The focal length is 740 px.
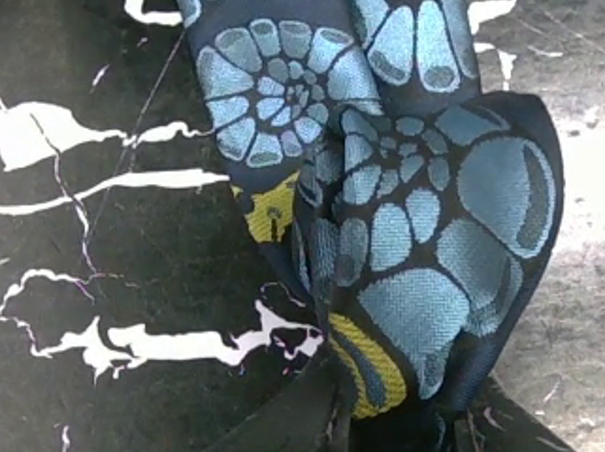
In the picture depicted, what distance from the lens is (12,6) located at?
0.547ft

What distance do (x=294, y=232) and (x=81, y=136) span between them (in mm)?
63

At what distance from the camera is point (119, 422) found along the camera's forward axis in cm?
16.3

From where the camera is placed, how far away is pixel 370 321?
101 millimetres

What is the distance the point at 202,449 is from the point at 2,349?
0.048 m

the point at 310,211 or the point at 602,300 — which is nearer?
the point at 310,211

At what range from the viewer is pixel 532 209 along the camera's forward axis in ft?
0.318

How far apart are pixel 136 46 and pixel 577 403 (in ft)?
0.391

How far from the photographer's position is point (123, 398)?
0.533ft

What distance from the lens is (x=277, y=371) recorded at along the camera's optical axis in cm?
15.7

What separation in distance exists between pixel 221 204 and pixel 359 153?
0.063 m

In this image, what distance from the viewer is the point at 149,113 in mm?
162

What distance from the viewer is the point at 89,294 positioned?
16.4 cm

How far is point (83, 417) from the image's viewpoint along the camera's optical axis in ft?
0.538

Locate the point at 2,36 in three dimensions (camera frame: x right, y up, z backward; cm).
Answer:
(-6.2, 4.0, -16.7)

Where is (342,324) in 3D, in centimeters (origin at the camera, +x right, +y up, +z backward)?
(0.6, -1.4, -10.3)

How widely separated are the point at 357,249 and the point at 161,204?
72 mm

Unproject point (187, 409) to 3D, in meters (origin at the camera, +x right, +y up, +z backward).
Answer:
(-0.024, -0.039, -0.160)

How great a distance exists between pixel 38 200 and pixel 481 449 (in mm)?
115

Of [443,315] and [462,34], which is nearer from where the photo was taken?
[443,315]

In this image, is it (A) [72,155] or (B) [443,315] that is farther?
(A) [72,155]
